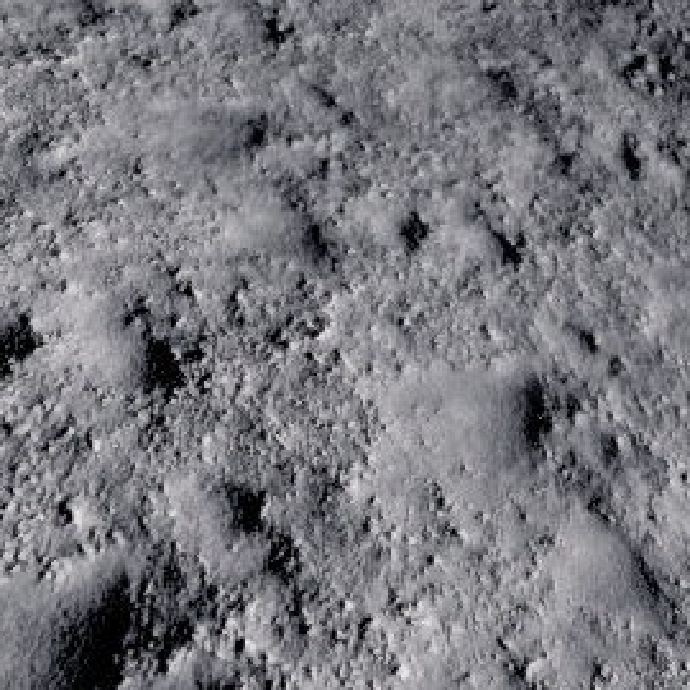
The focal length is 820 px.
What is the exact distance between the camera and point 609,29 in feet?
45.0

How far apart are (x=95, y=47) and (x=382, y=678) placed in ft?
23.4

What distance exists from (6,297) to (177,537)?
2330mm

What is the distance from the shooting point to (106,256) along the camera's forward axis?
6782 millimetres

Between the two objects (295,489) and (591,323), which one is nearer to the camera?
(295,489)

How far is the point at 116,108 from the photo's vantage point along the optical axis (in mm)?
8343

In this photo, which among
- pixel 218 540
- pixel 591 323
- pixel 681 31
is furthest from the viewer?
pixel 681 31

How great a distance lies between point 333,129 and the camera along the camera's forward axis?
9335mm

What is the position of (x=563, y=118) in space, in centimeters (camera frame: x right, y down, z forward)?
(290, -289, 1114)

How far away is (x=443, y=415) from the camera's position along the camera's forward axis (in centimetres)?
660

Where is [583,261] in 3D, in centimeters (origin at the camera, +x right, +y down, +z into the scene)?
(260, -84, 893)

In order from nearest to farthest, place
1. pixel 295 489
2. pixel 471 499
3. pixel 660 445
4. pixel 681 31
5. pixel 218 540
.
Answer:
1. pixel 218 540
2. pixel 295 489
3. pixel 471 499
4. pixel 660 445
5. pixel 681 31

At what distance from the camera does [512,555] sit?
5746 mm

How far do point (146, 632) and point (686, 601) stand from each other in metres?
3.98

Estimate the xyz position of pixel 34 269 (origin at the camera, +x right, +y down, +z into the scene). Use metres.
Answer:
(-2.34, -0.52, 6.45)

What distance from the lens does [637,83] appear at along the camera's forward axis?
1274 cm

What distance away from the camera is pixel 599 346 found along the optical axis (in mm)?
7932

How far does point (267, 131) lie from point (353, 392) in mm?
3600

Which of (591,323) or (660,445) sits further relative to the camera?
(591,323)

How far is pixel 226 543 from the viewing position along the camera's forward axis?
203 inches

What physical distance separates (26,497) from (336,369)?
102 inches

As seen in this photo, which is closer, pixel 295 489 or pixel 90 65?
pixel 295 489

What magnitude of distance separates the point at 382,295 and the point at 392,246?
0.78 meters
